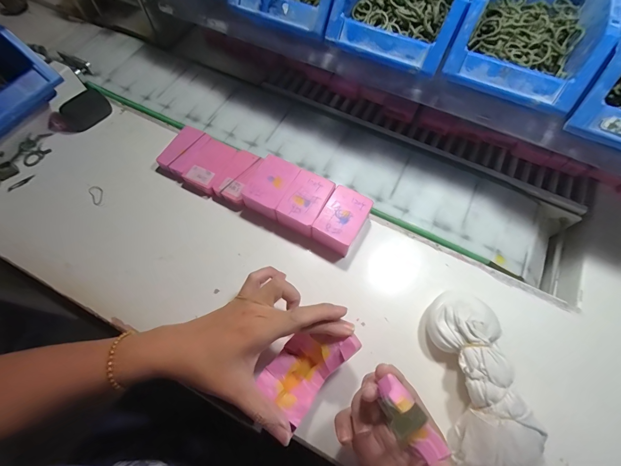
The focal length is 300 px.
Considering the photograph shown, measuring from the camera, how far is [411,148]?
1.406 ft

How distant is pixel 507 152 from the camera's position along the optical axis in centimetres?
42.9

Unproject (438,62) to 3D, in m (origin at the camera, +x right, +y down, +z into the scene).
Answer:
(0.126, -0.168, 0.296)

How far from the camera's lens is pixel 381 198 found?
39.1 cm

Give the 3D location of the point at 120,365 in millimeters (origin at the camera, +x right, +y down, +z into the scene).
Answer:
(-162, 113, 256)

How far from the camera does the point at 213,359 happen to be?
0.252 metres

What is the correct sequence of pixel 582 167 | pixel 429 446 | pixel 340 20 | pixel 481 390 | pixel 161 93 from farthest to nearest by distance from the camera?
1. pixel 161 93
2. pixel 582 167
3. pixel 340 20
4. pixel 481 390
5. pixel 429 446

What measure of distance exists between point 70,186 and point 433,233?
19.46 inches

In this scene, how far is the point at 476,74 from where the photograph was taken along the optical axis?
0.293 metres

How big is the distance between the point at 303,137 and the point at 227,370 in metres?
0.318

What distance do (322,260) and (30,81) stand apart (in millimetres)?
445

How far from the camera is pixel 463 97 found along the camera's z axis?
1.059 feet

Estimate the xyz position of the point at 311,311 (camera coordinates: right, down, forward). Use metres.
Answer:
(0.001, 0.070, 0.270)

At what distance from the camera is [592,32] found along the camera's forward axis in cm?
27.8

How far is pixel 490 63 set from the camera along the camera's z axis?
287mm

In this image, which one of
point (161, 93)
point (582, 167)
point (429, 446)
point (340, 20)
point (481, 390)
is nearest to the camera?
point (429, 446)

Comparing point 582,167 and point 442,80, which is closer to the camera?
point 442,80

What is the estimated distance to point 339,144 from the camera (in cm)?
42.6

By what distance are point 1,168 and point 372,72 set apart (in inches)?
20.05

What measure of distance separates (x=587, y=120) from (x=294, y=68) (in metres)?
0.389

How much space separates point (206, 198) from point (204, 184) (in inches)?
0.85

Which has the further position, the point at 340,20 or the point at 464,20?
the point at 340,20

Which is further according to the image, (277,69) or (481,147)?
(277,69)
